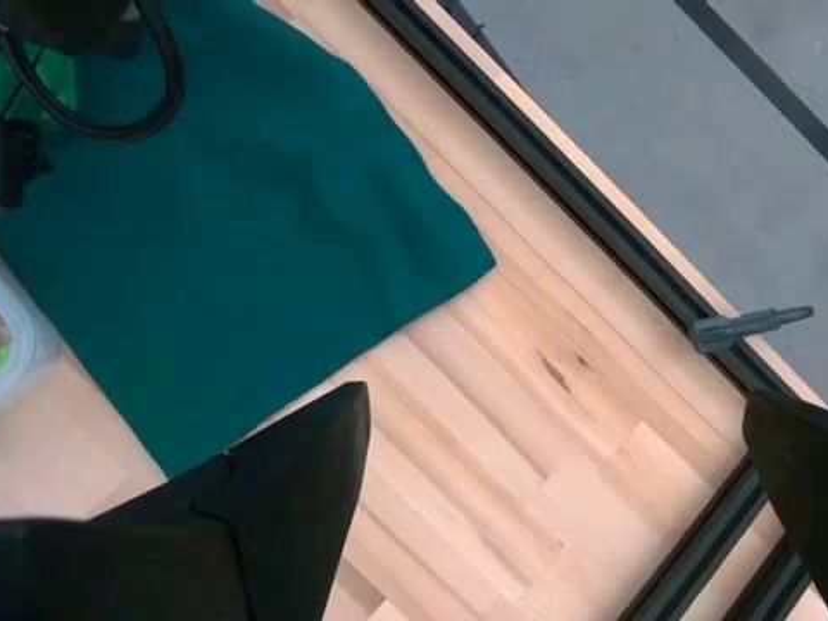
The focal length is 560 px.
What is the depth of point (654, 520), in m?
0.363
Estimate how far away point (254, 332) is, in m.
0.328
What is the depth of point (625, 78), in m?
1.380
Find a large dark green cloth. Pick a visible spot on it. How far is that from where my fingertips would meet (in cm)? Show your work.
Where the fingertips would meet: at (555, 410), depth ≈ 10.9 cm
Large dark green cloth: at (226, 249), depth ≈ 33.0 cm
Ahead = object depth - fingertip depth = 33.0 - 10.9 = 22.1 cm
Right of the fingertips ≈ -17.2 cm
Down from the fingertips ≈ -5.7 cm
Distance = sqrt(ahead^2 + right^2 + down^2) = sqrt(22.1^2 + (-17.2)^2 + (-5.7)^2) = 28.6 cm
